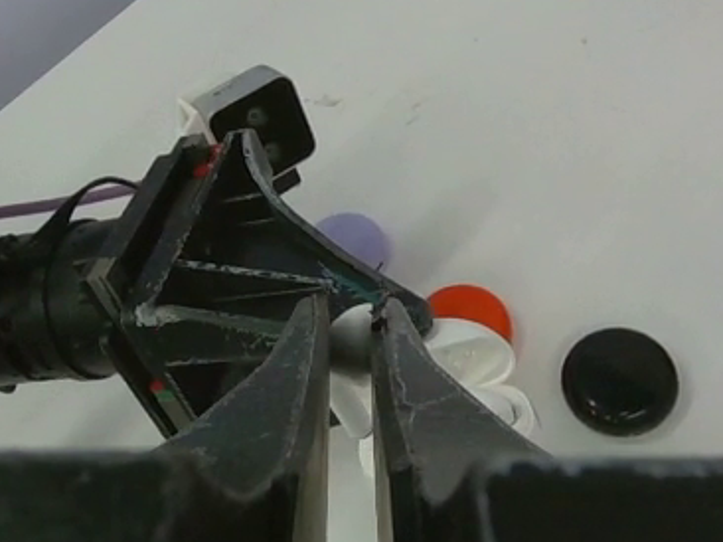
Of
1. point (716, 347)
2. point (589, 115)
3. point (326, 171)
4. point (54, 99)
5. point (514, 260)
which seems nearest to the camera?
point (716, 347)

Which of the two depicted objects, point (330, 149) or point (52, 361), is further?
point (330, 149)

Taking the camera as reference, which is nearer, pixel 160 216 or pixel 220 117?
pixel 160 216

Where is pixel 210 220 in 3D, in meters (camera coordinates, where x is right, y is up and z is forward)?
(-0.049, 0.017, 0.249)

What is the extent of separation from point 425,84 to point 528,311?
188 millimetres

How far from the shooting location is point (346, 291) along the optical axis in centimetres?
22.3

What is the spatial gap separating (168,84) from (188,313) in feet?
1.357

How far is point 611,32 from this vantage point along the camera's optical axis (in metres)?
0.478

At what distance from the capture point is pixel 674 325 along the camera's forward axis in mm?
358

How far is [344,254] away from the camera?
23.2cm

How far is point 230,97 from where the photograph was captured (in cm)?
30.7

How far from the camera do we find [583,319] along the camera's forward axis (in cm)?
37.4

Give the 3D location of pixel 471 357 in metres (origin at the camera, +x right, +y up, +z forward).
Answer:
(0.029, -0.023, 0.206)

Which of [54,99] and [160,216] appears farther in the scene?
[54,99]

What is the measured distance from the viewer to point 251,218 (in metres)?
0.257

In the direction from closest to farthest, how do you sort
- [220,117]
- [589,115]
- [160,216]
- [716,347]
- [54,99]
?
[160,216], [220,117], [716,347], [589,115], [54,99]

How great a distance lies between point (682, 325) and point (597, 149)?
11.9cm

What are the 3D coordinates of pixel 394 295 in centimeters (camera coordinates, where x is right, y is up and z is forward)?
(0.9, -0.7, 21.5)

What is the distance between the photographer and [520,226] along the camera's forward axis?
414 millimetres

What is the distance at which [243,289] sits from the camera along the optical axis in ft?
0.752

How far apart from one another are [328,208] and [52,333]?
8.88 inches

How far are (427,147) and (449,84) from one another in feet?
0.182

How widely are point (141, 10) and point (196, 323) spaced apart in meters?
0.527
